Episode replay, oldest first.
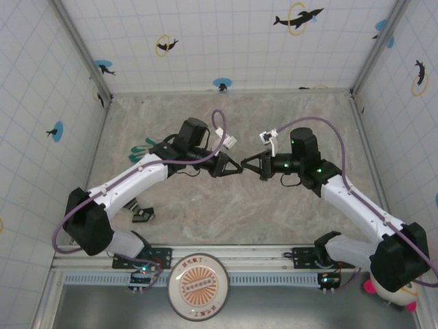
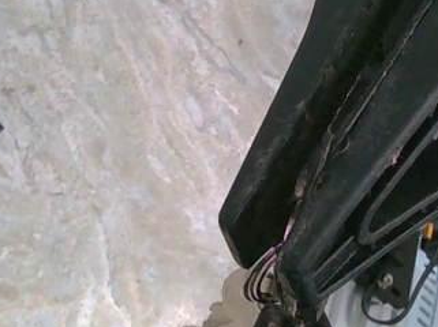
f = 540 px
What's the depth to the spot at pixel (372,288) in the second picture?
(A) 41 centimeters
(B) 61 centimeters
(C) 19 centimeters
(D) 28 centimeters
(A) 41 centimeters
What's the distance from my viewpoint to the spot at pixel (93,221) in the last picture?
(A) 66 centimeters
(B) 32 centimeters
(B) 32 centimeters
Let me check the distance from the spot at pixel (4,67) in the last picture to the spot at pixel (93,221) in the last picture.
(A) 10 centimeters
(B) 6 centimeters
(A) 10 centimeters
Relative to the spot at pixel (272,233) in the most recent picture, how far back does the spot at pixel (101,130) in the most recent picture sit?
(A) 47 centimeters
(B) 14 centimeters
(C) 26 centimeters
(C) 26 centimeters
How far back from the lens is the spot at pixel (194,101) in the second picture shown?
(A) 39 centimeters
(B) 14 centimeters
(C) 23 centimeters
(A) 39 centimeters
